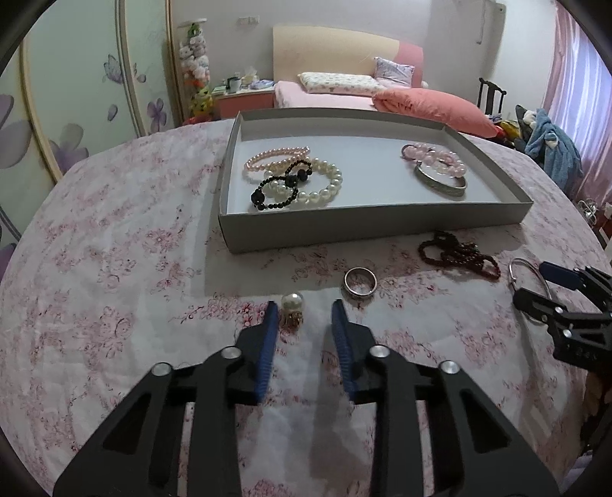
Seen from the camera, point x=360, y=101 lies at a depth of 140 cm.
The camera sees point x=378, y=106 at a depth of 130 cm.
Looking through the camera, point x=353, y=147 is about 26 cm away.
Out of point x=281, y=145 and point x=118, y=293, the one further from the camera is point x=281, y=145.
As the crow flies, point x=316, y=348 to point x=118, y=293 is 14 cm.
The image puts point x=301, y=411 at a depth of 10 cm.
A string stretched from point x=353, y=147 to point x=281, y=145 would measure 9 cm.
